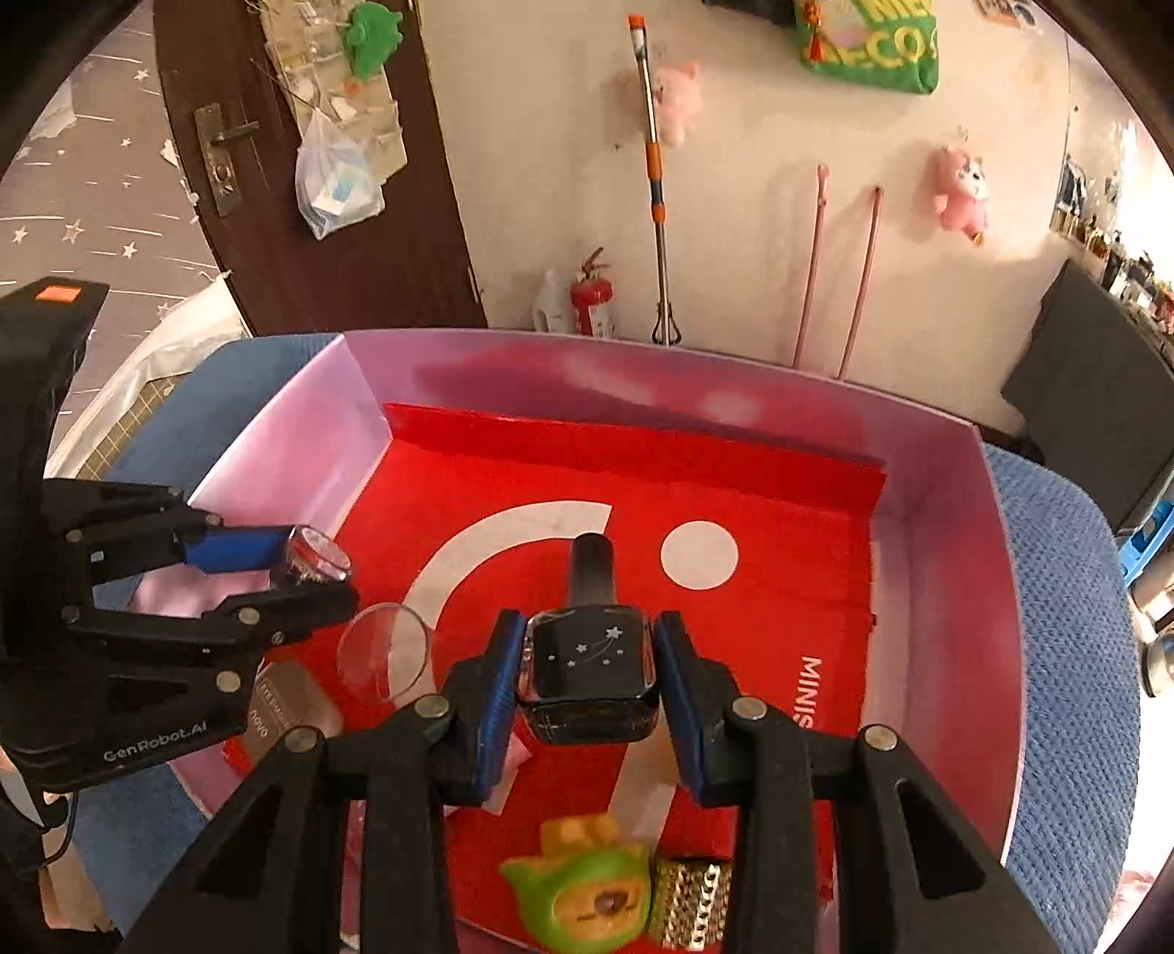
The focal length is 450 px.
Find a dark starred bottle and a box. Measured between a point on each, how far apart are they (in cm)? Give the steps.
Dark starred bottle: at (591, 661), depth ≈ 10.3 cm
Box: at (954, 588), depth ≈ 12.2 cm
Offset in the image plane ≈ 13.3 cm
Depth offset = 12.2 - 10.3 = 1.9 cm
Total distance = √(offset in the image plane² + depth offset²) = √(13.3² + 1.9²) = 13.4 cm
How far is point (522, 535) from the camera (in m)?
0.202
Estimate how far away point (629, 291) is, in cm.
126.4
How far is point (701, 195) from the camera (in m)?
0.932
